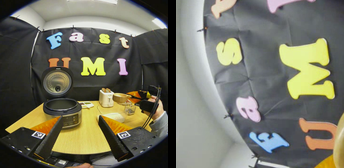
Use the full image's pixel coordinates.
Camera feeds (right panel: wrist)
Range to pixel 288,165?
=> about 115.9 centimeters
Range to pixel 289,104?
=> about 97.1 centimeters
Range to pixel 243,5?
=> about 89.2 centimeters
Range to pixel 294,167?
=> about 112.3 centimeters
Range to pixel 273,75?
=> about 97.1 centimeters
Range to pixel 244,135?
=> about 140.1 centimeters
